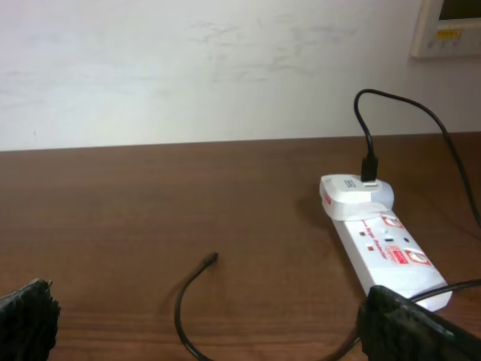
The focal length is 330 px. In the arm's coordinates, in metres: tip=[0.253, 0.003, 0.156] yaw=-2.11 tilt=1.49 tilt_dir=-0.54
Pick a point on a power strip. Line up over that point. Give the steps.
Power strip: at (385, 241)
Where the gripper would land: below the picture
Offset right in the picture ≈ 0.164 m
Offset up in the picture ≈ 0.186 m
Picture right, in the arm's axes = (cos(yaw), sin(yaw)) = (cos(-2.11), sin(-2.11)) = (-0.513, -0.858)
Picture up, in the arm's axes = (-sin(yaw), cos(yaw)) = (0.858, -0.513)
Move = offset right × picture right + offset up × picture up = 0.164 × (-0.513, -0.858) + 0.186 × (0.858, -0.513) = (0.075, -0.236) m
Target = tip + move = (0.253, 0.003) + (0.075, -0.236) = (0.328, -0.233) m
Distance to move = √(0.075² + (-0.236)²) = 0.248 m
Lined up already (within 0.02 m)? 0.248 ≥ 0.02, so no
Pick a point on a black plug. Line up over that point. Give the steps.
Black plug: at (369, 167)
Where the gripper would land: below the picture
Offset right in the picture ≈ 0.165 m
Offset up in the picture ≈ 0.247 m
Picture right, in the arm's axes = (cos(yaw), sin(yaw)) = (cos(-2.11), sin(-2.11)) = (-0.513, -0.858)
Picture up, in the arm's axes = (-sin(yaw), cos(yaw)) = (0.858, -0.513)
Move = offset right × picture right + offset up × picture up = 0.165 × (-0.513, -0.858) + 0.247 × (0.858, -0.513) = (0.127, -0.268) m
Target = tip + move = (0.253, 0.003) + (0.127, -0.268) = (0.380, -0.265) m
Distance to move = √(0.127² + (-0.268)²) = 0.297 m
Lined up already (within 0.02 m)? 0.297 ≥ 0.02, so no
